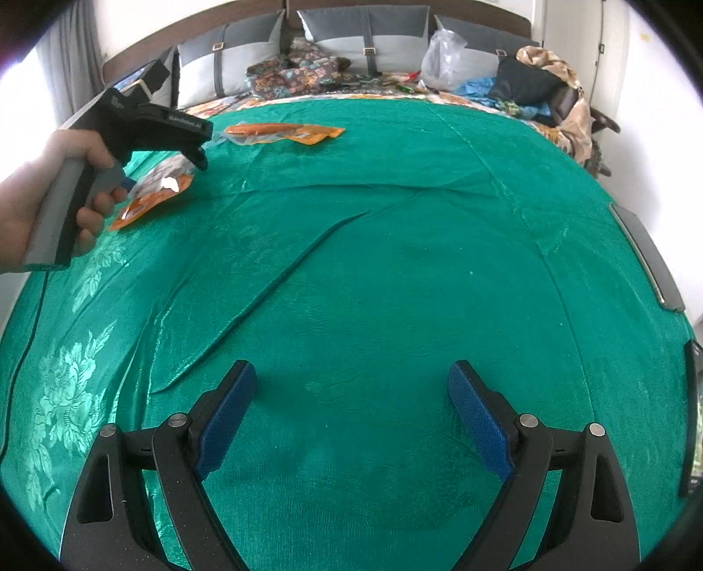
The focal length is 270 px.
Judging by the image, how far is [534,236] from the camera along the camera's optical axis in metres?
0.176

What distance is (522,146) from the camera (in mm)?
310

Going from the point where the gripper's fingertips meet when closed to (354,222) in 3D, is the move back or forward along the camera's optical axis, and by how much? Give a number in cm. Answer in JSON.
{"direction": "forward", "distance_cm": 5.4}

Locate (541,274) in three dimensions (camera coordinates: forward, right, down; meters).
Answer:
(0.152, 0.133, -0.012)

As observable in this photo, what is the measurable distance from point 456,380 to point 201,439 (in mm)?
98

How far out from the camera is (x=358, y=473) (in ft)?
0.303

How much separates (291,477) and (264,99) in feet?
3.371

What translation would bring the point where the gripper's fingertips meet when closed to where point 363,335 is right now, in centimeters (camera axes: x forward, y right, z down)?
(0.2, 0.7, -1.5)

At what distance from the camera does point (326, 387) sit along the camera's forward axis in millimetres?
116

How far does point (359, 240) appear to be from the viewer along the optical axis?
0.566 ft

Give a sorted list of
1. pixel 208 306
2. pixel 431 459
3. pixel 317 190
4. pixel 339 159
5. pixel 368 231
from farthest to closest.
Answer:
1. pixel 339 159
2. pixel 317 190
3. pixel 368 231
4. pixel 208 306
5. pixel 431 459

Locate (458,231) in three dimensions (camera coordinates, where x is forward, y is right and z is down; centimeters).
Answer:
(17.7, 7.8, -4.2)

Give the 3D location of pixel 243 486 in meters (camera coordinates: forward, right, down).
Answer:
(0.087, -0.044, 0.082)

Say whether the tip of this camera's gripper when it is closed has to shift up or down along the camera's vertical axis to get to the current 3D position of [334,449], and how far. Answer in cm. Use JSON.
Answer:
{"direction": "down", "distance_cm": 2.9}

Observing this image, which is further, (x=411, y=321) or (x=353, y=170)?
(x=353, y=170)

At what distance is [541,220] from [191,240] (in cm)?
29.3

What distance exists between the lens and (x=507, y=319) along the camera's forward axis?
0.437ft

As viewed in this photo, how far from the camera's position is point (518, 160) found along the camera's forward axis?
0.876 ft

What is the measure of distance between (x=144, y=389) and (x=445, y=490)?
0.157 m

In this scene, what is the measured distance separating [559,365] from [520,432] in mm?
84

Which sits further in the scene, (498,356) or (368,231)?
(368,231)

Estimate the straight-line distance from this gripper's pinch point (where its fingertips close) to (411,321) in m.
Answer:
0.038

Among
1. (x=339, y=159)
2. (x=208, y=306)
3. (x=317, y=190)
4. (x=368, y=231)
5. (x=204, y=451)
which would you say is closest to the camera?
(x=204, y=451)

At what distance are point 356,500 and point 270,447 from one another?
0.042 meters

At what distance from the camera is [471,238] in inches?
6.82

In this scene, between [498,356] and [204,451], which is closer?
[204,451]

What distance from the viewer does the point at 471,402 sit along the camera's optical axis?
0.286 feet
